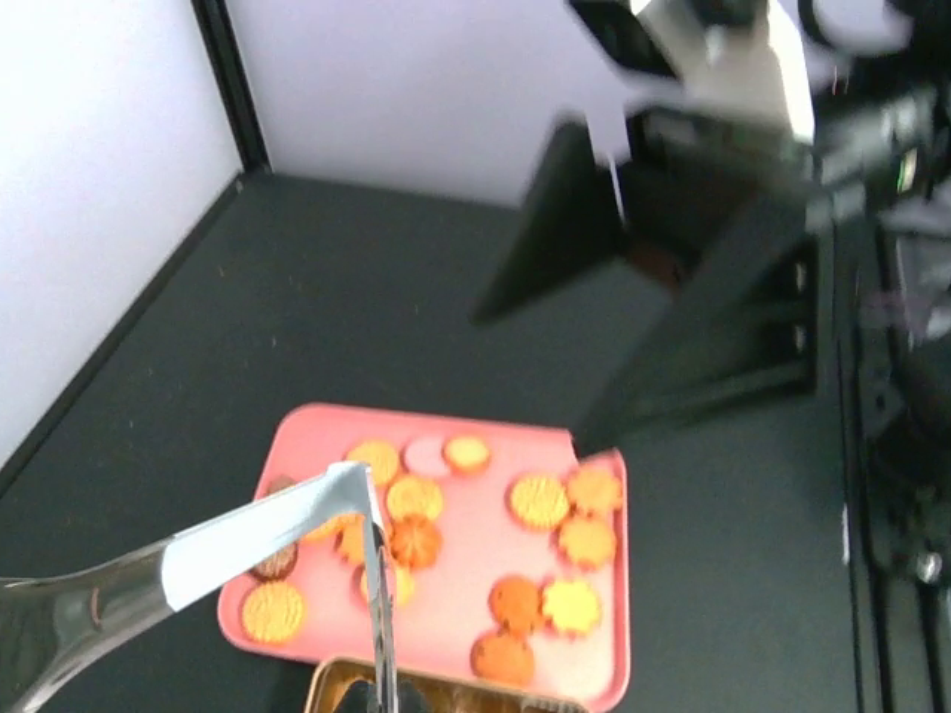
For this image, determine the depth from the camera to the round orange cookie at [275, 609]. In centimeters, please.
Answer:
Estimated at 49.1cm.
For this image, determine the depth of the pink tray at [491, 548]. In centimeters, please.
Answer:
Estimated at 51.4cm.
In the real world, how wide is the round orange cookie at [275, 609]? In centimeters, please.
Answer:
Best guess: 4.9cm.
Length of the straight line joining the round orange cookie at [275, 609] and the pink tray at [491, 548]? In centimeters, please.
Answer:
Roughly 17.4cm in a straight line.
